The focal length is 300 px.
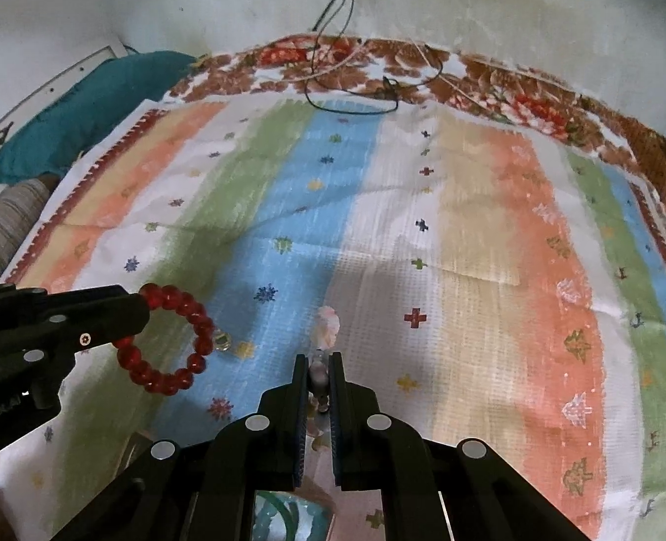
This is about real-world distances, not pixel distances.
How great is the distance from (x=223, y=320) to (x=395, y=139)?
14.61 inches

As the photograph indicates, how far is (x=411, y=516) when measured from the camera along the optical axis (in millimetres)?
44

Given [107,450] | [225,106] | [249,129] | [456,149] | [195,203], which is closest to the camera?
[107,450]

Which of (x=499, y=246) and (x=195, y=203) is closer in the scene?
(x=499, y=246)

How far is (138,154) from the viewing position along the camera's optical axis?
49.2 centimetres

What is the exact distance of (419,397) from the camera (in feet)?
0.718

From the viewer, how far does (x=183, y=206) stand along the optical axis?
37.4 centimetres

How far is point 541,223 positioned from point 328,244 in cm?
28.9

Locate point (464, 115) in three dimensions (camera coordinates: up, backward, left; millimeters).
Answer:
(318, -519, -266)

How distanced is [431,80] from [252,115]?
0.414m

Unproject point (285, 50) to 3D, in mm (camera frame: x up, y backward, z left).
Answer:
(643, -705, 128)

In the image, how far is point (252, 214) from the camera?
0.356m

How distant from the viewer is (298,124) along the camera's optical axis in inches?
19.26

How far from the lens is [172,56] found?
669mm

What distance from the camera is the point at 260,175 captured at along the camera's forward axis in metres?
0.403

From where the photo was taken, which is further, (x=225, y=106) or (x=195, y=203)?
(x=225, y=106)

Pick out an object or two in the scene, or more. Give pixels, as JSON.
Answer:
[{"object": "glossy red round-bead bracelet", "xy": [176, 345]}]

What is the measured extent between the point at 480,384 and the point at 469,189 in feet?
0.856
